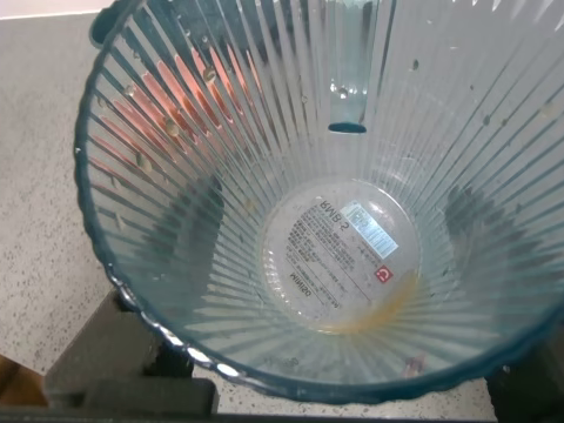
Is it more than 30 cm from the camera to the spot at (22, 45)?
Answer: Yes
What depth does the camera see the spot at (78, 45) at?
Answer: ~69.1 cm
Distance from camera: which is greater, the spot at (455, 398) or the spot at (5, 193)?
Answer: The spot at (5, 193)
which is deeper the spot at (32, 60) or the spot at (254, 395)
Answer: The spot at (32, 60)
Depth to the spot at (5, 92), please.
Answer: ~67.9 cm
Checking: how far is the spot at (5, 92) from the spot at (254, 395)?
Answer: ~69.4 cm
